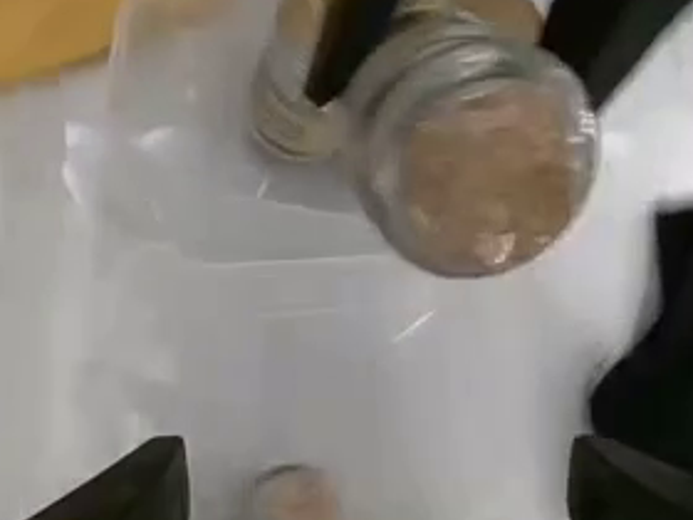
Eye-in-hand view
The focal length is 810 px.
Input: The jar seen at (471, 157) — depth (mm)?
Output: 121
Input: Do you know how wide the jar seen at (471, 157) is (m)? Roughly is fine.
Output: 0.04
